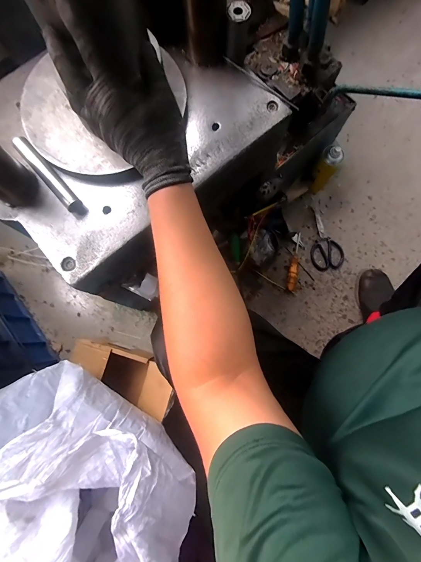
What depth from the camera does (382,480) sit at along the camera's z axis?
7.54 inches

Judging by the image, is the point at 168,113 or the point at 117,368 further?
the point at 117,368

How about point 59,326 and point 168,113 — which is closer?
point 168,113

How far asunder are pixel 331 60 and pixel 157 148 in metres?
0.523

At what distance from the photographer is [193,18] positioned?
414 mm

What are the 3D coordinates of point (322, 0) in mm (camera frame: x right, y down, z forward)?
(186, -466, 459)

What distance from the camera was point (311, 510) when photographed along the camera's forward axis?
180mm

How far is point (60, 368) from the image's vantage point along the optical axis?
61.3 cm

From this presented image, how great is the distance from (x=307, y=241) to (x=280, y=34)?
520 millimetres

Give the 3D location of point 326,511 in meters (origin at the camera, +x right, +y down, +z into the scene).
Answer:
(0.076, 0.150, 0.180)

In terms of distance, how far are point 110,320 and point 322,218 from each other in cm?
74.3

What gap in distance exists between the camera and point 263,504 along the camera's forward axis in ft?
0.610

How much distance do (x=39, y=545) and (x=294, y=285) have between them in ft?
2.523

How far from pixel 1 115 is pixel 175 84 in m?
0.303

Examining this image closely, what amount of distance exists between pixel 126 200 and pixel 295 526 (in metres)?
0.429

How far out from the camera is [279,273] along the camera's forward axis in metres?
0.859

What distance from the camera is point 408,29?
1067 millimetres

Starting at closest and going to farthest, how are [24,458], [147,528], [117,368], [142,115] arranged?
[142,115]
[147,528]
[24,458]
[117,368]

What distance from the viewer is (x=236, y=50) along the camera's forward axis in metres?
0.454

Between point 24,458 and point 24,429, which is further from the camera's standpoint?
point 24,429

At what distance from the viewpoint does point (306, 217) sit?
0.899 m

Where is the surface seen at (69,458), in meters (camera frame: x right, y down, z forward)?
(-0.220, 0.276, 0.429)

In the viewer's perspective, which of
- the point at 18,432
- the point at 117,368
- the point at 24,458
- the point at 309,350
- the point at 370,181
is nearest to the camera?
the point at 24,458
